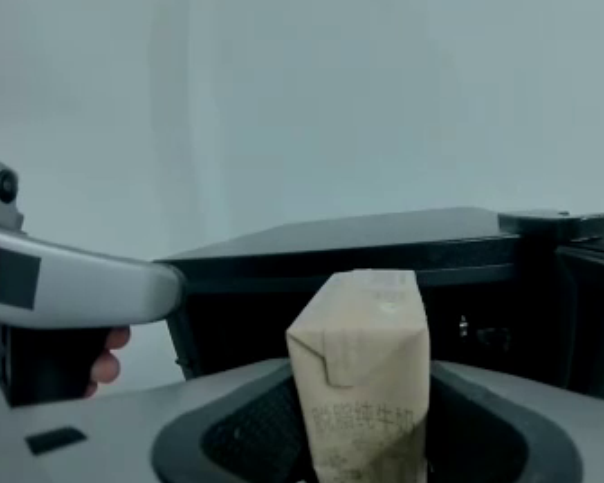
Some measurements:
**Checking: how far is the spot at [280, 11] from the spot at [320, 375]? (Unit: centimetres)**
I get 71 cm.

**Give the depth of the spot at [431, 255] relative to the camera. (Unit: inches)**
Roughly 7 in from the viewpoint.

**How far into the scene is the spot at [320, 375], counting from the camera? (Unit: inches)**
Roughly 3 in from the viewpoint.

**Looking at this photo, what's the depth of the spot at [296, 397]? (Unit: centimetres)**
Approximately 9 cm.

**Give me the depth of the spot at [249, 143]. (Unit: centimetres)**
Roughly 60 cm from the viewpoint.

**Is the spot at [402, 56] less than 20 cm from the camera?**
No

